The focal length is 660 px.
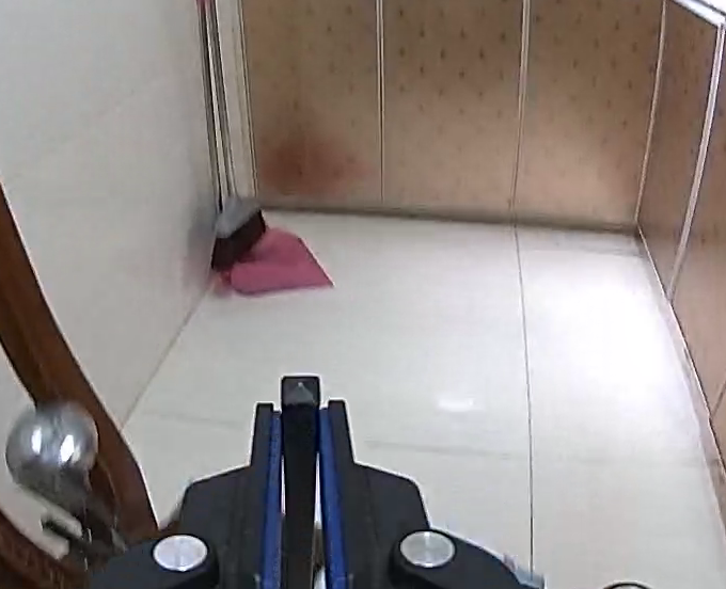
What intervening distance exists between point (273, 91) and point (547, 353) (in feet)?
3.328

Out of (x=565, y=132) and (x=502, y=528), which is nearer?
(x=502, y=528)

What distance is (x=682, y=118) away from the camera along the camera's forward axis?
138.6 centimetres

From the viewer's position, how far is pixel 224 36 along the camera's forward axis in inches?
59.33

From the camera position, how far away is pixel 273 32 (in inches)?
65.55

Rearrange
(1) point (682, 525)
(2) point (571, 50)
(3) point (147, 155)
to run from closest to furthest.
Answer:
(1) point (682, 525) < (3) point (147, 155) < (2) point (571, 50)

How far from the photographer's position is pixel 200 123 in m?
1.422

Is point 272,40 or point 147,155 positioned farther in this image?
point 272,40

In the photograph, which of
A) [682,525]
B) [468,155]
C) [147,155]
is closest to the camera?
[682,525]

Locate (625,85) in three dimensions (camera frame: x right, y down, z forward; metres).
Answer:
(0.701, -0.539, 1.583)

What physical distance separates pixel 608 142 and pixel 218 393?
1201 millimetres

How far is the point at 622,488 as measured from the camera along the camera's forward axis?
110.5 cm

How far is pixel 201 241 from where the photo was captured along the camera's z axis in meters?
1.521

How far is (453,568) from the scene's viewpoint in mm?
76

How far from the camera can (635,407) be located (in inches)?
50.08

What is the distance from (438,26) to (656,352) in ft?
3.163

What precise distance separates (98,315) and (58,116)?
0.371 metres

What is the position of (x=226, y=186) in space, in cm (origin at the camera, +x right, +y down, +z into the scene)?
(-33.1, -26.4, 157.2)

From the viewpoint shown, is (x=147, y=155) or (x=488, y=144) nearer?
(x=147, y=155)

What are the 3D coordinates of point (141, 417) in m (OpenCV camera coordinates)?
(-0.441, 0.251, 1.257)

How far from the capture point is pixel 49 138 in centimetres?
90.8

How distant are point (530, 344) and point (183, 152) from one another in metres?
0.876

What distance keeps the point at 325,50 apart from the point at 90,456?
58.91 inches
